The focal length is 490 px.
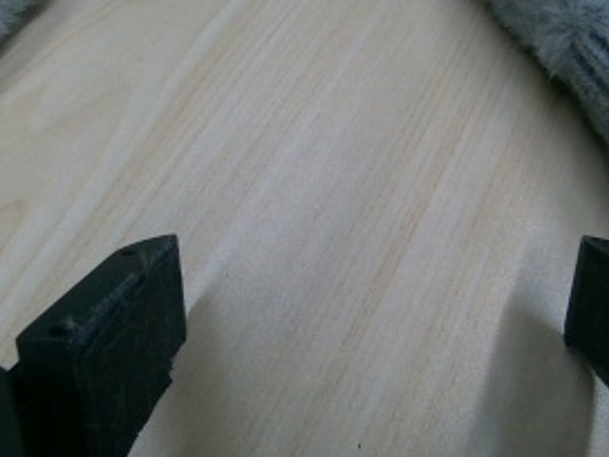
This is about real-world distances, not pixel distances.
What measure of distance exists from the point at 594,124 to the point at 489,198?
0.036 meters

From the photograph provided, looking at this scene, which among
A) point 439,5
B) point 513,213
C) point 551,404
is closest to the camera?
point 551,404

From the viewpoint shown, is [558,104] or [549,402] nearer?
[549,402]

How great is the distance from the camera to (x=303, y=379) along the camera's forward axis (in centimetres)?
10.1

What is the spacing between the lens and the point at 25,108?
13.8cm

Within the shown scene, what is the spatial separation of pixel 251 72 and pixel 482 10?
0.250 ft

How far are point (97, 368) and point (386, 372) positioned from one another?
0.058 meters

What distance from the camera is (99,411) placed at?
0.212ft

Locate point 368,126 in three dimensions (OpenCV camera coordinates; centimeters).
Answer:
(1.7, -2.8, 13.1)

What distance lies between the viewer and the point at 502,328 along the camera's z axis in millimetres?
104

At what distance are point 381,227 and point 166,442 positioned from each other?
65mm

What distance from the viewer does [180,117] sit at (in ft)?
0.443

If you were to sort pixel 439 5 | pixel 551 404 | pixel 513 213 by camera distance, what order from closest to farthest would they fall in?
pixel 551 404 < pixel 513 213 < pixel 439 5

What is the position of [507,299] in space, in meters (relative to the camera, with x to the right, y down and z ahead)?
(0.046, 0.016, 0.107)

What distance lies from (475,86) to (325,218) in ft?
0.199

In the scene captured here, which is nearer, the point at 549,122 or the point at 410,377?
the point at 410,377

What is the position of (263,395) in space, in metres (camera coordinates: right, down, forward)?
(-0.008, 0.034, 0.100)

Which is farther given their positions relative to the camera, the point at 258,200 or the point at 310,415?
the point at 258,200

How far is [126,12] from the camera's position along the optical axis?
15.6cm

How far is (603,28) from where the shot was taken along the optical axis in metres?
0.117

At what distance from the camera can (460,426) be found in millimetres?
95

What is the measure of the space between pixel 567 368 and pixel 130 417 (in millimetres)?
85

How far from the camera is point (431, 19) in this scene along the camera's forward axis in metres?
0.150
